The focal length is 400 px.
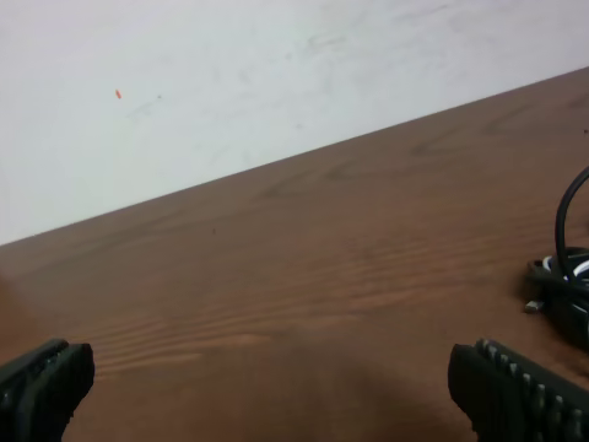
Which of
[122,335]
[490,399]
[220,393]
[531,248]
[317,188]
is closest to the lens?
[490,399]

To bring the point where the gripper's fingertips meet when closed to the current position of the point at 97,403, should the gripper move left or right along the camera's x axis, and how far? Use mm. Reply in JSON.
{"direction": "left", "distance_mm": 154}

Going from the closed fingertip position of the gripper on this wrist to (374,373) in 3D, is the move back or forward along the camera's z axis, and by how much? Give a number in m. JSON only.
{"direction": "forward", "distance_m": 0.178}

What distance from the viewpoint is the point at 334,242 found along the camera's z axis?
1.337 feet

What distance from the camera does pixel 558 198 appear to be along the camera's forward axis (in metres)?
0.371

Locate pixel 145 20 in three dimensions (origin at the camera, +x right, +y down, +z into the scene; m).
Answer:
(-0.196, -0.264, 0.510)

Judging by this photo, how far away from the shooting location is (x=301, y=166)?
0.578 m

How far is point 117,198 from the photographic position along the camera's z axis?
0.631 m

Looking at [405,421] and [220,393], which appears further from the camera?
[220,393]

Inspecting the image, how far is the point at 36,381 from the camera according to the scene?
0.077m

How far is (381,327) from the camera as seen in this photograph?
30.4 cm

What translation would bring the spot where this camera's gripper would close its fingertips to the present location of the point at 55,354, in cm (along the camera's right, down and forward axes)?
(-4.6, -0.4, -1.1)

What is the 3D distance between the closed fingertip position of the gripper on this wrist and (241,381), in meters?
0.221

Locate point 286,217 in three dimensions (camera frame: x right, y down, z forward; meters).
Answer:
(-0.010, -0.004, 0.472)

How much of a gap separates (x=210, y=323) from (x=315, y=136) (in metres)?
0.351

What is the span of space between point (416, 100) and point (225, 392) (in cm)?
48.6

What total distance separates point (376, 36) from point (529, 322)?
1.379 ft

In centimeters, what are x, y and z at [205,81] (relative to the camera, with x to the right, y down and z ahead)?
(-12.6, -19.6, 55.5)

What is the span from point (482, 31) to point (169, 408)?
0.592 metres

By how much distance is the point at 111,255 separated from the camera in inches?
20.13

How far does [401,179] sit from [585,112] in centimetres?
23.2

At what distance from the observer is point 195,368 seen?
0.318 meters

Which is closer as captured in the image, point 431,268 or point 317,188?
point 431,268

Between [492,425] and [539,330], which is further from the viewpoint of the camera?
[539,330]

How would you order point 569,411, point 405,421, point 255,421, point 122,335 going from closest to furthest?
1. point 569,411
2. point 405,421
3. point 255,421
4. point 122,335

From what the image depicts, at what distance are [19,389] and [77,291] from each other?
44.5cm

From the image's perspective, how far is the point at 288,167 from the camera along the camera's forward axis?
0.585 m
